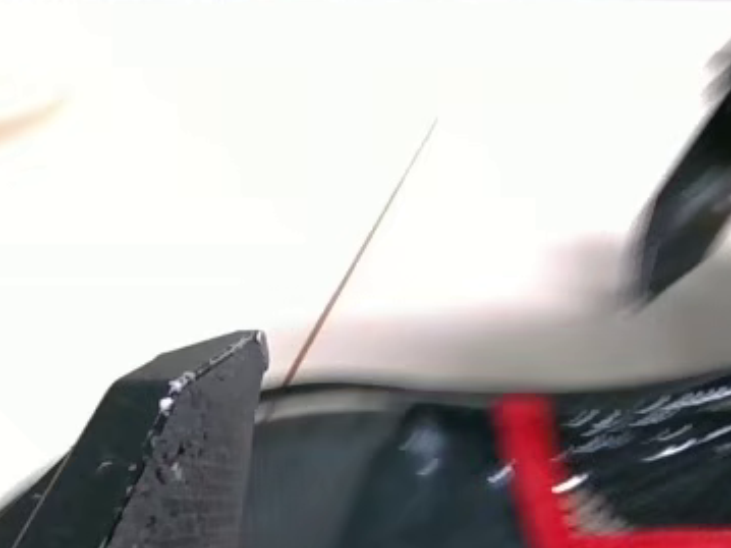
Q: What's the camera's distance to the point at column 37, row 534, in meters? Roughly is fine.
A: 0.06 m.
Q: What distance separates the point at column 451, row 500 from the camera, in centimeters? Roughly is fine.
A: 20 cm.
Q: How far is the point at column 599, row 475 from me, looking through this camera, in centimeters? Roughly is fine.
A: 20 cm.
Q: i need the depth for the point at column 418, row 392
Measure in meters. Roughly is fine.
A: 0.23 m.
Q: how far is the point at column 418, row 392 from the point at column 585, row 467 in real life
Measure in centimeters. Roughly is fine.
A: 5 cm.
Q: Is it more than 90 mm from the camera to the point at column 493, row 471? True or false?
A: True.
